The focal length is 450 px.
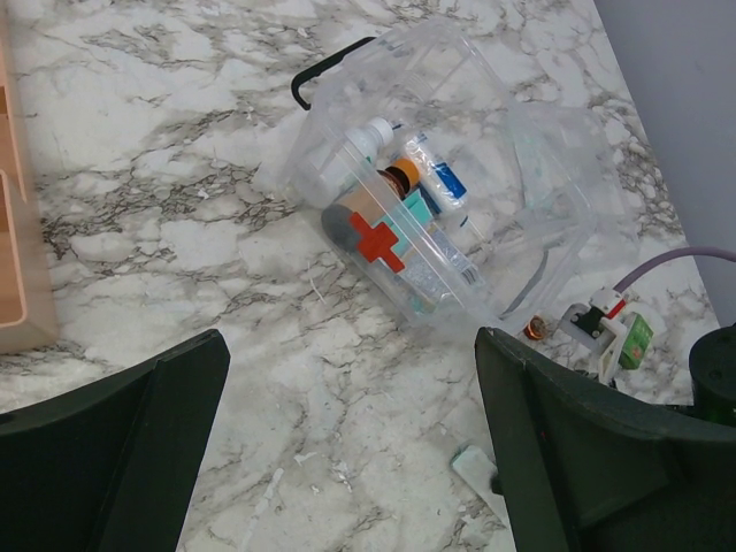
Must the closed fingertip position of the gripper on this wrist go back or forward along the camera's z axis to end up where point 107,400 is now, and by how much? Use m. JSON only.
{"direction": "back", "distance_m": 0.064}

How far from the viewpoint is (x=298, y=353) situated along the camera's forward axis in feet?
1.20

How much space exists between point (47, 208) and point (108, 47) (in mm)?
144

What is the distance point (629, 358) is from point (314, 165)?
0.41 metres

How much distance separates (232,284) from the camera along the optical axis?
0.35m

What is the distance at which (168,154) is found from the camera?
1.173ft

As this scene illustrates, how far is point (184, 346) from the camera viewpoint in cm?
12.4

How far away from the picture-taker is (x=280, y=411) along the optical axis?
1.140ft

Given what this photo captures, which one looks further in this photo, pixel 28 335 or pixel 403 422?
pixel 403 422

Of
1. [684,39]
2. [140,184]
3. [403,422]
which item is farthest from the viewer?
[684,39]

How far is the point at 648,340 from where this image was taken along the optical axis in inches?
20.52

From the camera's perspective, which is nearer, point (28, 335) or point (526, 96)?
point (28, 335)

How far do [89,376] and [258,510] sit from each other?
0.15 meters

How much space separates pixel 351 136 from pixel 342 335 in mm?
169

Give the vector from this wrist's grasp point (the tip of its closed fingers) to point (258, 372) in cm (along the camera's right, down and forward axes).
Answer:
(-8.1, 5.1, 19.9)

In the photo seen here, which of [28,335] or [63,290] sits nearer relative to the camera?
[28,335]

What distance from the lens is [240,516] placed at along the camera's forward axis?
12.55 inches

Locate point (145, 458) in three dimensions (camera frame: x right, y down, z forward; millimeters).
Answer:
(-48, 37, 94)

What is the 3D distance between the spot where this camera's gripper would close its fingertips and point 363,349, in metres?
0.24

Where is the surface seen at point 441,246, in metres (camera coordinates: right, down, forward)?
(0.060, -0.031, 0.396)

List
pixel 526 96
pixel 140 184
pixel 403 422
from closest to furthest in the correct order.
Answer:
pixel 140 184 < pixel 403 422 < pixel 526 96

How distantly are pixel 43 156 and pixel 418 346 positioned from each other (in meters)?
0.33

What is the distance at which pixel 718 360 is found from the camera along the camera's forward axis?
267 millimetres

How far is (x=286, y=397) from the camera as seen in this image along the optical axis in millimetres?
352

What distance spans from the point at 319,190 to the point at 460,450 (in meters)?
0.26

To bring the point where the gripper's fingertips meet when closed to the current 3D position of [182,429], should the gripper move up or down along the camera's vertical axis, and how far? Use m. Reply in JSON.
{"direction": "down", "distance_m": 0.018}

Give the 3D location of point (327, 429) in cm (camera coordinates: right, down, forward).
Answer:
(-3.6, 11.8, 36.0)
